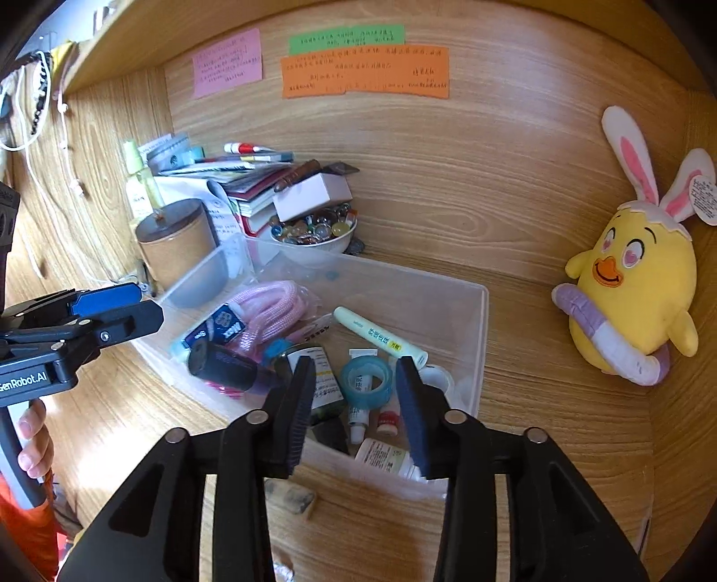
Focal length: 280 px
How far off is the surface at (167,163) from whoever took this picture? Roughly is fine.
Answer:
Roughly 13 in from the viewpoint.
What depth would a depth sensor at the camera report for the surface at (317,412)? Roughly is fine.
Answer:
Maybe 7 in.
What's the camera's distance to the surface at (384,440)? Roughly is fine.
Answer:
Roughly 7 in.
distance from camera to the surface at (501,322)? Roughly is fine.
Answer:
Somewhere near 11 in.
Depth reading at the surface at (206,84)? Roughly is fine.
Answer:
Around 12 in.
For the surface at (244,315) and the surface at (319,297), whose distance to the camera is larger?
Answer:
The surface at (319,297), by depth.
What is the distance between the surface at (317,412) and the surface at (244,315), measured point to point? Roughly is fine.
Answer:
roughly 4 in
